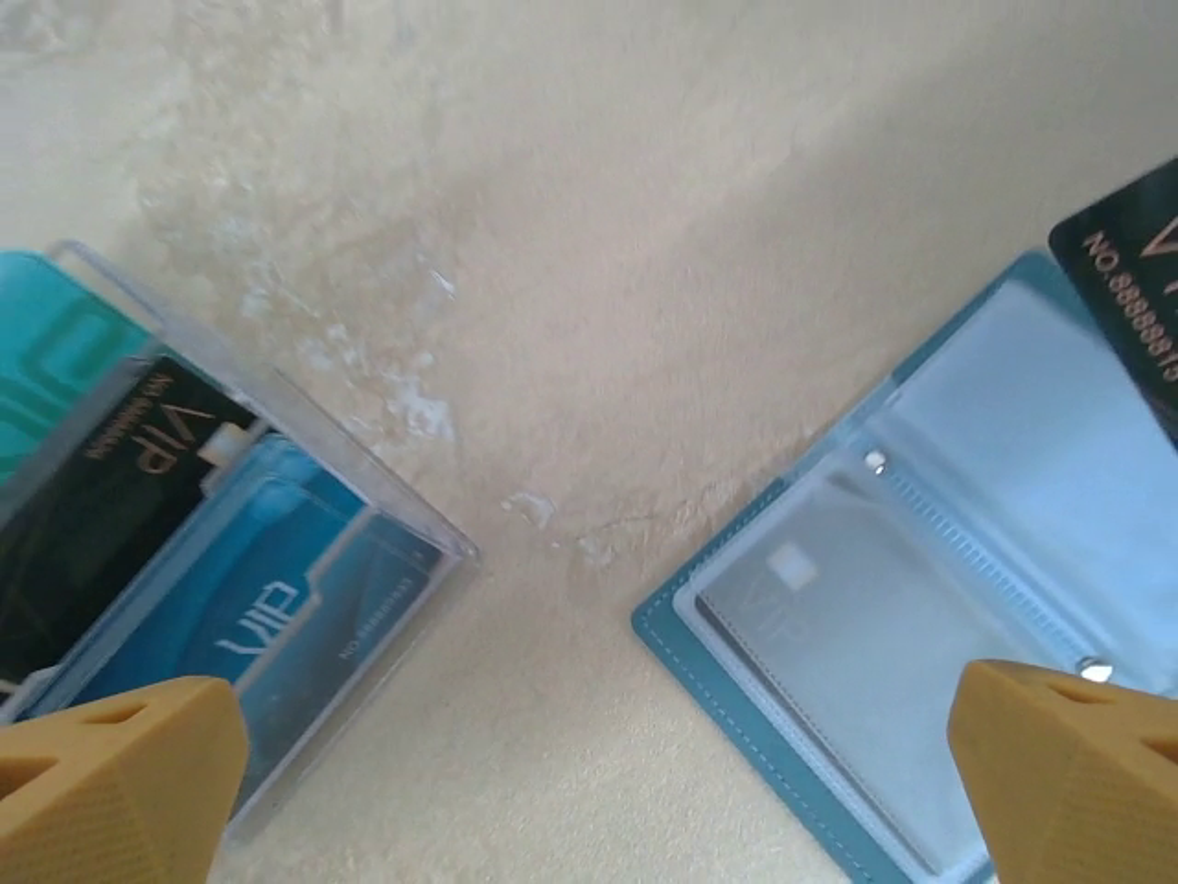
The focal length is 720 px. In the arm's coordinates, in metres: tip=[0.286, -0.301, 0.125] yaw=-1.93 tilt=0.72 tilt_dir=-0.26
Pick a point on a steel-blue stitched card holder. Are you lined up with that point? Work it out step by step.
Steel-blue stitched card holder: pixel (987, 511)
Spot straight below the gripper: (621, 664)
Error right in the picture ≈ 0.098 m
Error up in the picture ≈ 0.040 m
Picture right, in the arm's axes = (cos(yaw), sin(yaw)) = (cos(-1.93), sin(-1.93)) = (-0.352, -0.936)
Picture up, in the arm's axes = (-sin(yaw), cos(yaw)) = (0.936, -0.352)
Move = error right × picture right + error up × picture up = 0.098 × (-0.352, -0.936) + 0.040 × (0.936, -0.352) = (0.003, -0.106) m
Goal = tip + move = (0.286, -0.301) + (0.003, -0.106) = (0.289, -0.407) m
Length of the move = √(0.003² + (-0.106)²) = 0.106 m
Lined up (within 0.02 m)? 0.106 ≥ 0.02, so no
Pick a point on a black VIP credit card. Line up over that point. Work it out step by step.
Black VIP credit card: pixel (76, 542)
Spot straight below the gripper: (621, 664)
Error right in the picture ≈ -0.125 m
Error up in the picture ≈ 0.028 m
Picture right, in the arm's axes = (cos(yaw), sin(yaw)) = (cos(-1.93), sin(-1.93)) = (-0.352, -0.936)
Picture up, in the arm's axes = (-sin(yaw), cos(yaw)) = (0.936, -0.352)
Move = error right × picture right + error up × picture up = -0.125 × (-0.352, -0.936) + 0.028 × (0.936, -0.352) = (0.070, 0.107) m
Goal = tip + move = (0.286, -0.301) + (0.070, 0.107) = (0.356, -0.194) m
Length of the move = √(0.070² + 0.107²) = 0.128 m
Lined up already (within 0.02 m)? 0.128 ≥ 0.02, so no
